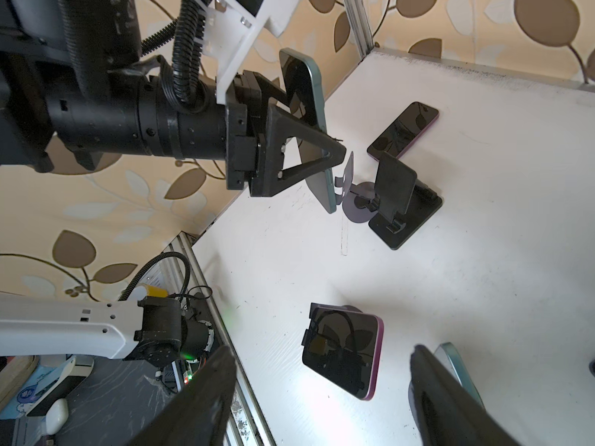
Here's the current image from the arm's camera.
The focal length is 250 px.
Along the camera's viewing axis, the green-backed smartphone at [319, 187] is 27 cm out.
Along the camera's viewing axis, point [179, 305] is 46 cm out.
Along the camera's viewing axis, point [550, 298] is 28 cm out.
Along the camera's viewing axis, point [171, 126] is 19 cm out.
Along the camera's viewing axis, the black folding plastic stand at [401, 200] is 35 cm out.
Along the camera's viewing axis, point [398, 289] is 38 cm out.
